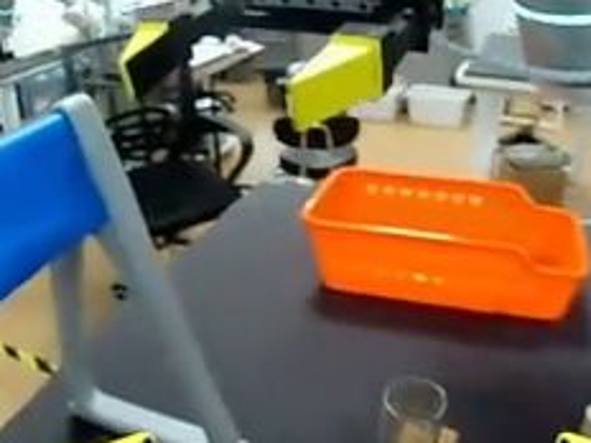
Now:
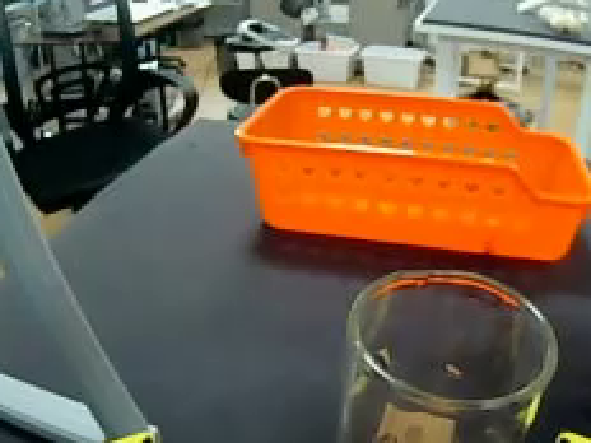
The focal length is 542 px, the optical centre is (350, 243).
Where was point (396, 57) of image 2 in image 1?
[440, 97]
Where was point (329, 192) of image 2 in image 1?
[375, 263]
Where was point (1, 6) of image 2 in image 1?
[65, 51]
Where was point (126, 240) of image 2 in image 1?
[208, 294]
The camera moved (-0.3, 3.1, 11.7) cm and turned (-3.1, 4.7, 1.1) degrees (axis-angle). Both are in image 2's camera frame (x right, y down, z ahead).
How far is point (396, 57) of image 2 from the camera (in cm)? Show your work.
Match in image 1: (440, 97)
Lens distortion: too large to triangulate
Depth ≈ 342.1 cm
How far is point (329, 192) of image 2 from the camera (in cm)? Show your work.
Match in image 1: (375, 263)
Lens distortion: small
Corrected for the turn = (375, 263) rotated by (3.1, -4.7, -1.1) degrees = (331, 234)
Parallax in y = 234 − 192 = 42 px
Pixels from centre = 234 − 243 = -9 px
Depth = (focal length × move down − pixels from centre × move ahead) ÷ parallax = (542 × 3.1 − (-9) × 11.7) ÷ 42 = (1680.2 − (-105.3)) ÷ 42 = 1785.5 ÷ 42 = 42.5 cm
